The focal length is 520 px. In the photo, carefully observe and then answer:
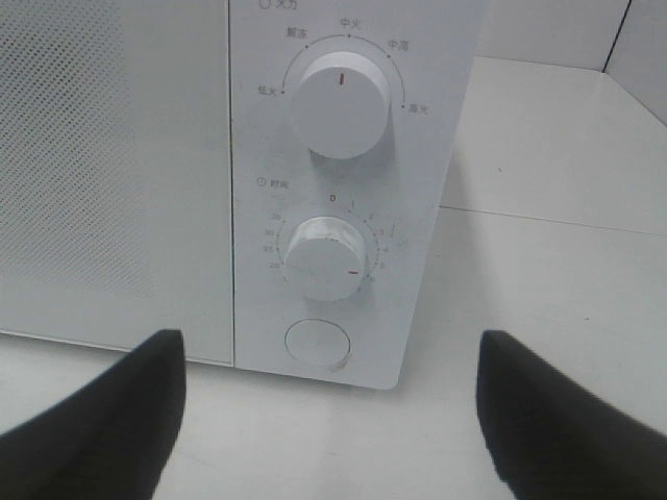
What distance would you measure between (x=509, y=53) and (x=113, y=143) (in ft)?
2.917

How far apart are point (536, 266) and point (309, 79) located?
0.330m

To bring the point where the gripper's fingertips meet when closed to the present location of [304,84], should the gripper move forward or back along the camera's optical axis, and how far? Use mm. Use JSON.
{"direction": "forward", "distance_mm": 71}

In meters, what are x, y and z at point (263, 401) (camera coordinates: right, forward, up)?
(-0.041, 0.303, -0.099)

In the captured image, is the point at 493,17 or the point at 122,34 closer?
the point at 122,34

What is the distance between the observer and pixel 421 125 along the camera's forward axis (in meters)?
0.211

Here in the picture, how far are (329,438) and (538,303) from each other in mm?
209

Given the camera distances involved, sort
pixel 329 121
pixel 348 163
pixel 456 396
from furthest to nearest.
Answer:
pixel 456 396 > pixel 348 163 > pixel 329 121

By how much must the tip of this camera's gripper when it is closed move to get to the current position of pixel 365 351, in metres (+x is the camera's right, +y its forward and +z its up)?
(0.017, 0.162, -0.034)

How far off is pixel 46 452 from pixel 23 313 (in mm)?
267

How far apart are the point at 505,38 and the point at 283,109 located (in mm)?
860

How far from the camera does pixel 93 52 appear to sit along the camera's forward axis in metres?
0.213

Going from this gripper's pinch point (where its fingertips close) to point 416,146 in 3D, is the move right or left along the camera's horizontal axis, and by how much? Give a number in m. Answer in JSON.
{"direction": "right", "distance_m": 0.034}

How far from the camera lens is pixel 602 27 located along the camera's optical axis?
0.918 meters

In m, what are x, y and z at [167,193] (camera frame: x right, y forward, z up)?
(-0.078, 0.245, 0.018)

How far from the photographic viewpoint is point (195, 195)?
0.243 meters

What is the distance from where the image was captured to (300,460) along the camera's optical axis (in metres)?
0.273

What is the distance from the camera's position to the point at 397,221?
236 mm

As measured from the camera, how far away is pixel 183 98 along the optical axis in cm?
21.8

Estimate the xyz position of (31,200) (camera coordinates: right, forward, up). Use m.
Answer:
(-0.147, 0.256, 0.015)

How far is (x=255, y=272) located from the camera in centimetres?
26.2

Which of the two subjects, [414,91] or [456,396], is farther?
[456,396]

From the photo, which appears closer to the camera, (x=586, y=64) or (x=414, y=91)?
(x=414, y=91)

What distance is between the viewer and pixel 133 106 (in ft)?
0.733

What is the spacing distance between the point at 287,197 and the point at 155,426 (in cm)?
14.8

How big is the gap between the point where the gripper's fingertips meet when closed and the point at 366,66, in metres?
0.118

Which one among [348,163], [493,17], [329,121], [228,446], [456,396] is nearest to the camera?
[329,121]
